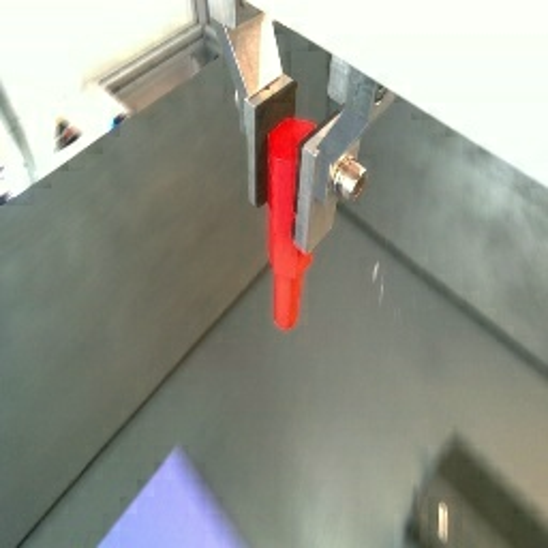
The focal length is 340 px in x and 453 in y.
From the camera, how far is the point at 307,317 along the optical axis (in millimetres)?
446

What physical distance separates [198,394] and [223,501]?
9.5cm

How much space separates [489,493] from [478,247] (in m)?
0.226

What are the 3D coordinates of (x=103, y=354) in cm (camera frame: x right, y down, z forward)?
(-17.8, 6.3, 36.2)

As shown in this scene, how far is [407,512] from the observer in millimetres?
339

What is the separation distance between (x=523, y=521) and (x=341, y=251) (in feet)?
0.989

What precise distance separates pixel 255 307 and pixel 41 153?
0.312 m

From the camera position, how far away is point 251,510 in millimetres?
341

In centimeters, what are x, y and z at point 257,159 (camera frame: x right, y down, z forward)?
(-0.4, -3.6, 13.6)

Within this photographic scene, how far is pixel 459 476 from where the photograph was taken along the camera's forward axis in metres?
0.338

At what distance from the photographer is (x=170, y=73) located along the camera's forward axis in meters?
0.823

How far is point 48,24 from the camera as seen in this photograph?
394 millimetres

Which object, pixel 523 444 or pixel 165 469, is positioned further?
pixel 523 444

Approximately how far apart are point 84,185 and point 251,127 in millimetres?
285

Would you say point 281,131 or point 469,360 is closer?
point 281,131

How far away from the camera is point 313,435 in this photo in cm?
37.6

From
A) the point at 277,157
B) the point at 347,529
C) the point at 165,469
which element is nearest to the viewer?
the point at 277,157

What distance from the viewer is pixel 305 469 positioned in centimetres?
35.9

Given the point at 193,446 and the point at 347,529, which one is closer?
the point at 347,529

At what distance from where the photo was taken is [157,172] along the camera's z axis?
38.8 cm

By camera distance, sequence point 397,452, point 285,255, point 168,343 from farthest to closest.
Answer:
point 168,343 > point 397,452 > point 285,255

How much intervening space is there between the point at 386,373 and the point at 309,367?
0.308 feet

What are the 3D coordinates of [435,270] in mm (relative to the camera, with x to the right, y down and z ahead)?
(234, -6, 465)
